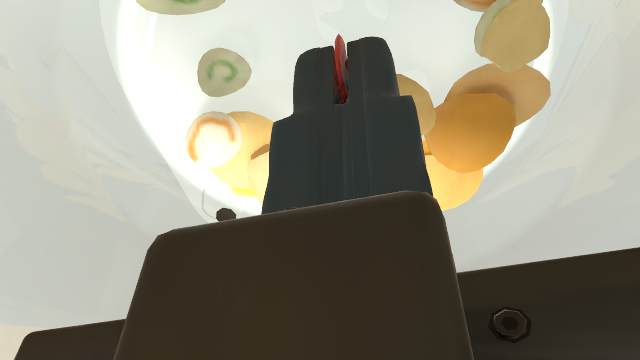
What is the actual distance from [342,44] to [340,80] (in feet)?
0.042

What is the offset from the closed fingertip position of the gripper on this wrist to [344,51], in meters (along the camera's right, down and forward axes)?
(-0.002, -0.007, -0.010)

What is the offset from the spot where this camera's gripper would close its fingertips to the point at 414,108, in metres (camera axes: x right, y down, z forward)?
(0.011, 0.011, -0.038)

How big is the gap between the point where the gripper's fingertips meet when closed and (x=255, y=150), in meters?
0.056

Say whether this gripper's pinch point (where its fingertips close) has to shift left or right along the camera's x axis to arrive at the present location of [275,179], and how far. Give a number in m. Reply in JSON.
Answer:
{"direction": "left", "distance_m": 0.017}

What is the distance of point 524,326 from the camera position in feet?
0.216

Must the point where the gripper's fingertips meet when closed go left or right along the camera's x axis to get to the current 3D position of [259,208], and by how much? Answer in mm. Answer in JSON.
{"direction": "left", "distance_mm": 32}

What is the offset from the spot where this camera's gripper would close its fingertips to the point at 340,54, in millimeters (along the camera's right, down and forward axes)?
(-3, -5, -16)

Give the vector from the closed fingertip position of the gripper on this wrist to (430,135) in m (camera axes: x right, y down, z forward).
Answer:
(0.029, 0.011, 0.037)

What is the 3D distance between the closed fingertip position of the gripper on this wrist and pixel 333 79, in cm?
2.2

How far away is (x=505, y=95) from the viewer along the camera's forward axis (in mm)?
184

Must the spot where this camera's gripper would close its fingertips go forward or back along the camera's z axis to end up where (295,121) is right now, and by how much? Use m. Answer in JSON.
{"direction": "back", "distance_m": 0.032}

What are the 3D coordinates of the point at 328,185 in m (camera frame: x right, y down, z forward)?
(0.002, 0.001, 0.108)

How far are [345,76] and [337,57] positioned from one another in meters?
0.012

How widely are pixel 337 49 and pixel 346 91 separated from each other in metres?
0.011

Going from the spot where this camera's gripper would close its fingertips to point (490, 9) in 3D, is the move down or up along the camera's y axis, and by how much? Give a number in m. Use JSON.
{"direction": "up", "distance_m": 0.023}

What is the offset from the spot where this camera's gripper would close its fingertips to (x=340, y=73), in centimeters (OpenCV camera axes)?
(-0.4, 0.0, -2.1)

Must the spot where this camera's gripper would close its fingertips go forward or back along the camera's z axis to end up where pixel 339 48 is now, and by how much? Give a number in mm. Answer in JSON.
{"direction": "back", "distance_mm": 20}

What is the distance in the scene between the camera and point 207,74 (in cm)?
18.1

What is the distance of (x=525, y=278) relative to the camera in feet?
0.232
